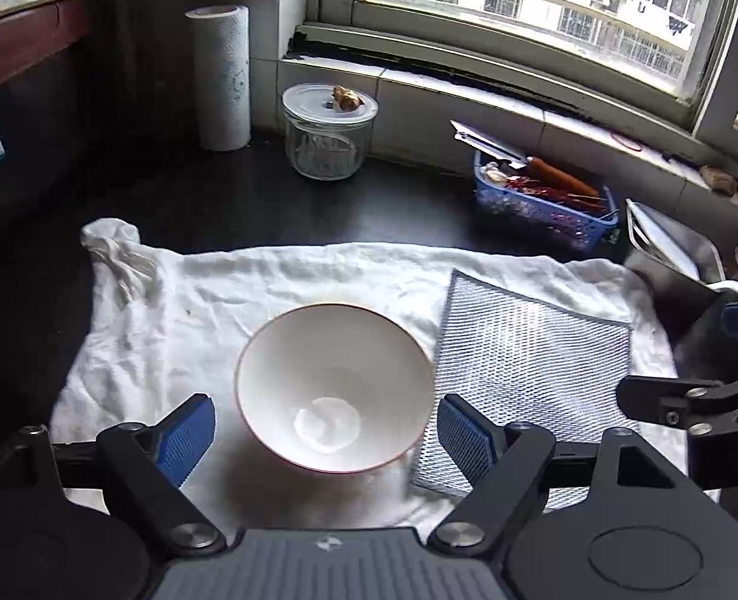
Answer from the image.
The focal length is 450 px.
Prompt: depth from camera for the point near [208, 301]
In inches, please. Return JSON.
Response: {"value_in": 14.3}

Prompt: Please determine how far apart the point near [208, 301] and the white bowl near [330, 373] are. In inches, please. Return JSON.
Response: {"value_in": 5.3}

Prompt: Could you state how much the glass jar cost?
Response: The price of the jar cannot be determined from the photo.

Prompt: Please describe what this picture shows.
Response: The picture shows a robotic gripper in front of a white bowl on a white cloth, with a silvery mesh sheet beside the bowl and various household items on a dark countertop near a window.

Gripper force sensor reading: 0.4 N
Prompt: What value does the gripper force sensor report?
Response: The gripper force sensor reports 0.4 N.

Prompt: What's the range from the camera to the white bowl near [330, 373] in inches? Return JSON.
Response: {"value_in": 11.7}

